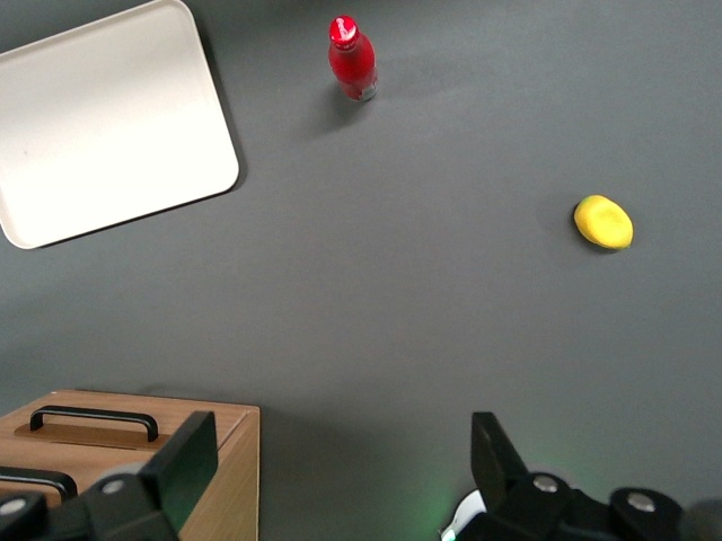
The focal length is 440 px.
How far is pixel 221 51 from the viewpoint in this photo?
607mm

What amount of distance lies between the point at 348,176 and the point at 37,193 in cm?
47.2

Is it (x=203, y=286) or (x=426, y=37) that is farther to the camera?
(x=203, y=286)

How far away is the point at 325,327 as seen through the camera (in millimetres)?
657

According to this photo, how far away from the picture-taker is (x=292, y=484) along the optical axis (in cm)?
69.9

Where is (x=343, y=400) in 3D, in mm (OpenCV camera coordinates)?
(-35, 201, 673)

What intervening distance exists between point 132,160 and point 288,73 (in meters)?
0.263

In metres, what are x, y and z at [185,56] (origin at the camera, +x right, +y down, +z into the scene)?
(-0.256, -0.303, 0.610)

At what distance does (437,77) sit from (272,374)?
0.499 metres

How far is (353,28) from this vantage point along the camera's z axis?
1.367 feet

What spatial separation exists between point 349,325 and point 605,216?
0.383 m

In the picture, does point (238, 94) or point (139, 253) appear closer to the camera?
point (238, 94)

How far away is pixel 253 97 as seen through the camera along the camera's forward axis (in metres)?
0.614

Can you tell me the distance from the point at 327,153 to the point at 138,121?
281 mm

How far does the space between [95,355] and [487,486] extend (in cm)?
73.8

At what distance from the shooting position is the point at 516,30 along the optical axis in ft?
1.908

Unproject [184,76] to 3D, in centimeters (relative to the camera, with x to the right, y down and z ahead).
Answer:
(-25.9, -27.8, 61.4)

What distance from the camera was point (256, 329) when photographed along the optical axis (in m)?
0.665

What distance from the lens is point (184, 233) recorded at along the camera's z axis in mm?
649

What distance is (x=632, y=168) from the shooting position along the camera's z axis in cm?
59.8
